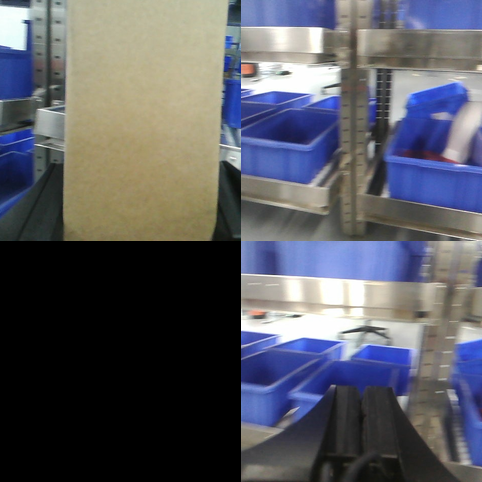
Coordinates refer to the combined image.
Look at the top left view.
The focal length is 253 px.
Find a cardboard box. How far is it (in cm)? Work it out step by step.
Position in the image: (146, 113)
Edges: (66, 116), (220, 119)
Apparent size = √((220 - 66)² + (119 - 116)²) = 154 px
Physical size ≈ 4.7 cm
Distance from the camera = focal length × physical size / apparent size = 253 × 4.7 / 154 = 7.7 cm
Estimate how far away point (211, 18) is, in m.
0.075
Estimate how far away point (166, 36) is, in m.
0.069
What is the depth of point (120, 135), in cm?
7.4
